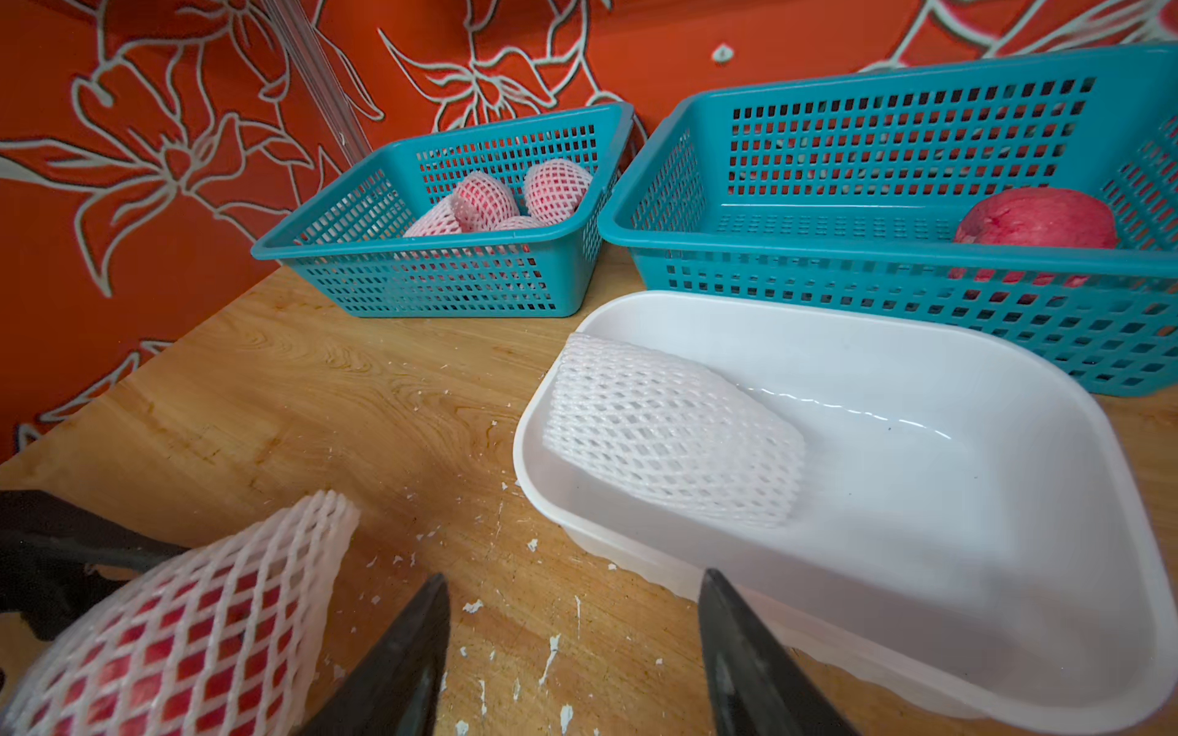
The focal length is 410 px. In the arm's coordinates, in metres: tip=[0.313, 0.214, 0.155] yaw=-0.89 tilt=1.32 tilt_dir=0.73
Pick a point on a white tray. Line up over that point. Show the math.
White tray: pixel (963, 571)
Spot straight below the gripper: (641, 723)
Offset right in the picture ≈ 0.159 m
Offset up in the picture ≈ 0.047 m
Picture right, in the arm's axes = (cos(yaw), sin(yaw)) = (cos(-0.89), sin(-0.89)) = (0.629, -0.777)
Picture up, in the arm's axes = (-sin(yaw), cos(yaw)) = (0.777, 0.629)
Move = offset right · picture right + offset up · picture up = 0.159 · (0.629, -0.777) + 0.047 · (0.777, 0.629) = (0.137, -0.094) m
New position = tip + move = (0.313, 0.214) + (0.137, -0.094) = (0.450, 0.120) m
Length of the move = √(0.137² + (-0.094)²) = 0.166 m
Lined up already (within 0.02 m)? 0.166 ≥ 0.02, so no
